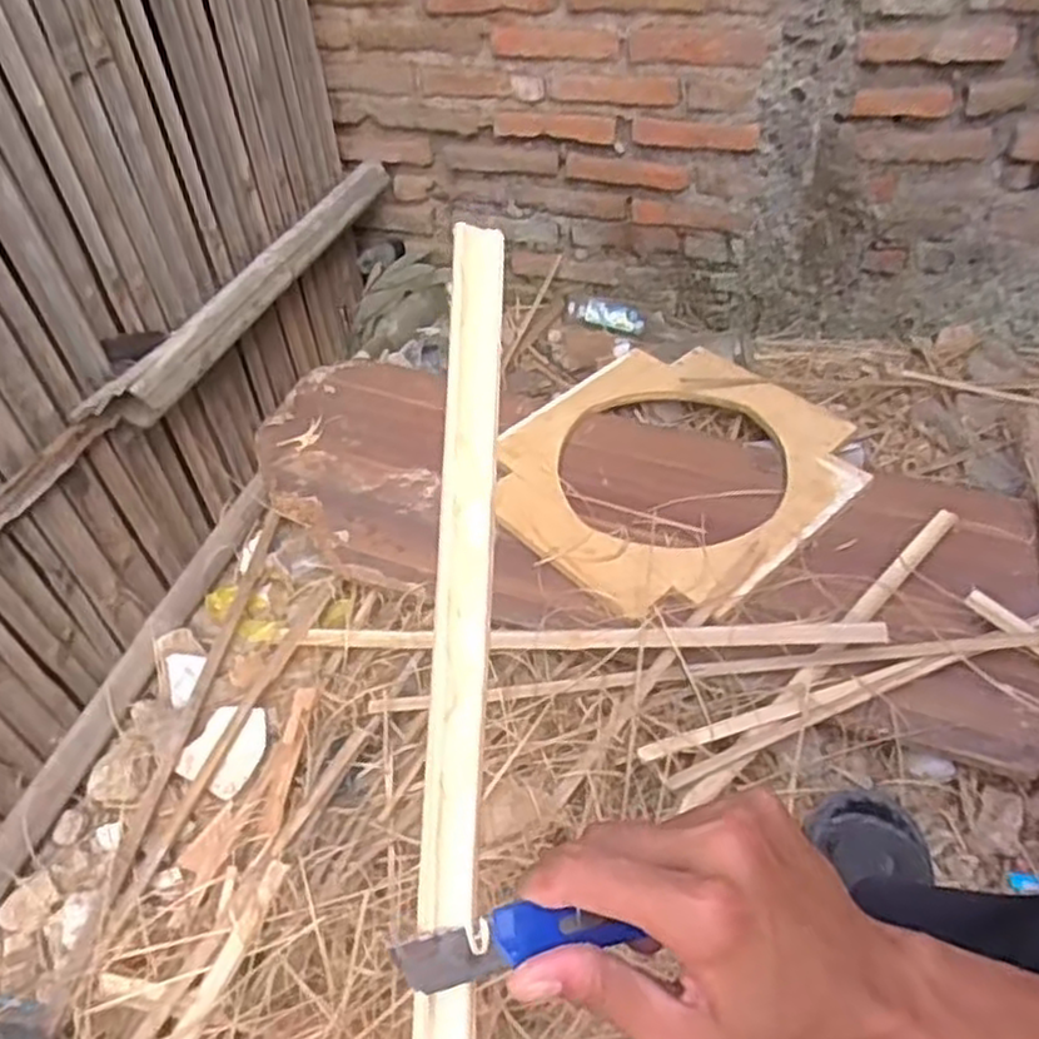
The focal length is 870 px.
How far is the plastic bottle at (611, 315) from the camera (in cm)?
163.8
